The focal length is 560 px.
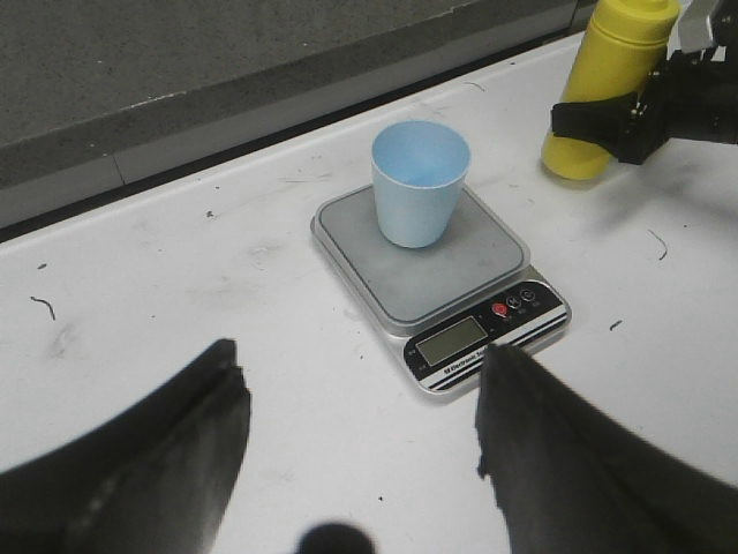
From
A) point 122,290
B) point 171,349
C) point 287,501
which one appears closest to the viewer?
point 287,501

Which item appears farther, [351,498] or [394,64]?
[394,64]

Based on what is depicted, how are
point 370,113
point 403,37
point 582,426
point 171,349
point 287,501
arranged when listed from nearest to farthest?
point 582,426 → point 287,501 → point 171,349 → point 403,37 → point 370,113

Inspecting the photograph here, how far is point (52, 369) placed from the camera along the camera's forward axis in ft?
1.421

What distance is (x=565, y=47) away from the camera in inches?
29.19

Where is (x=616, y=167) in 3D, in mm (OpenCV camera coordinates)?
(258, -87, 595)

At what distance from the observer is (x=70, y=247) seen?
0.509m

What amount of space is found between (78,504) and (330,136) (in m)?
0.573

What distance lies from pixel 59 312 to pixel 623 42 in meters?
0.502

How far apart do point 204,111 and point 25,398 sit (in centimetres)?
27.9

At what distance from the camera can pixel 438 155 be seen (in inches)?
17.72

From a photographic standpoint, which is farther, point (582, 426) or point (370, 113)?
point (370, 113)

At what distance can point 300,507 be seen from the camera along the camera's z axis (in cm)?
37.5

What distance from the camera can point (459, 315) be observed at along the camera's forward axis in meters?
0.445

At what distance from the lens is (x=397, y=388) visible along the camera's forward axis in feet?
1.408

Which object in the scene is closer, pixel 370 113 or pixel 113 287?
pixel 113 287

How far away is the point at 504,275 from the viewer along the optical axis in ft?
1.501

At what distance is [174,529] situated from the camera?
85mm

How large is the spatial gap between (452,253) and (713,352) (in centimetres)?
22.1

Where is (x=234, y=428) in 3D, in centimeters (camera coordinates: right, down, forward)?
(-2.6, 3.5, 11.1)

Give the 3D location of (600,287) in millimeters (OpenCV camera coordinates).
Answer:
(201, 32, 495)

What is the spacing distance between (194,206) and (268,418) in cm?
23.2

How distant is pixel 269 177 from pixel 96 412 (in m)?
0.268
